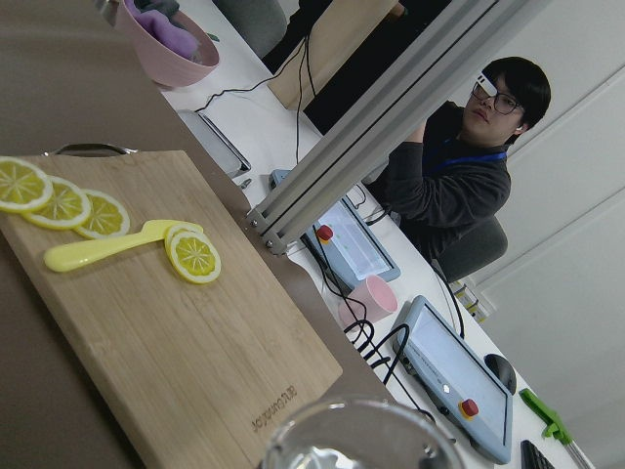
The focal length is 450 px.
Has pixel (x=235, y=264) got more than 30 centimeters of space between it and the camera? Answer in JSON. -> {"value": true}
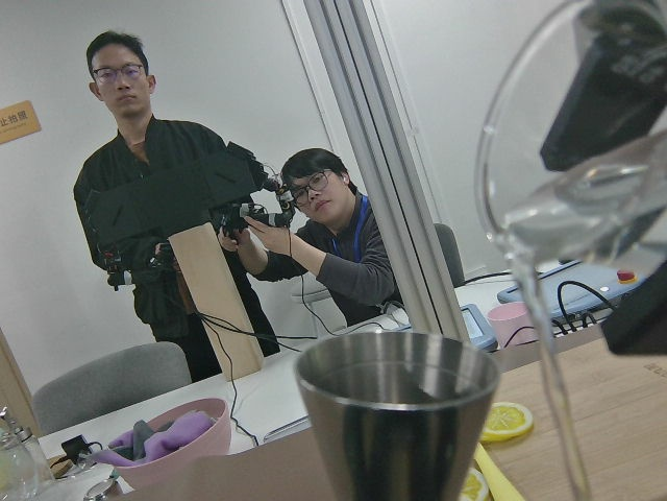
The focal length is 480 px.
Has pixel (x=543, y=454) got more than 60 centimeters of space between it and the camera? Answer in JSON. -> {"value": false}
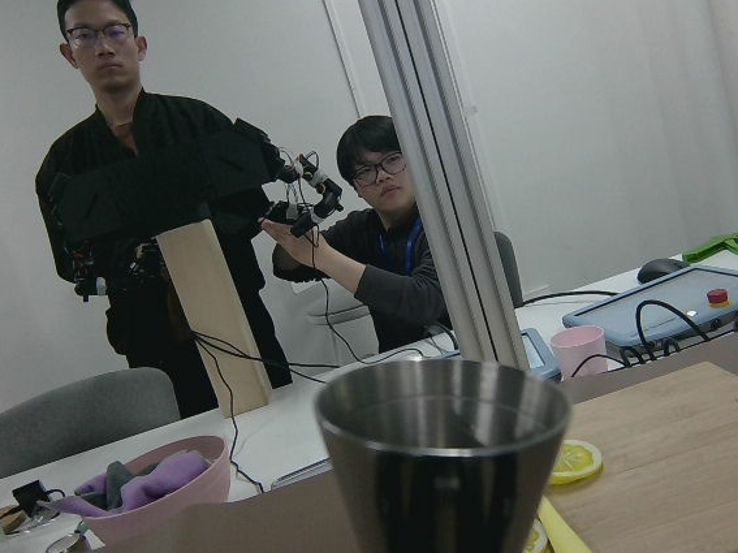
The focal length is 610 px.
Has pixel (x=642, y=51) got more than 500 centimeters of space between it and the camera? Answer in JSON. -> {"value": false}
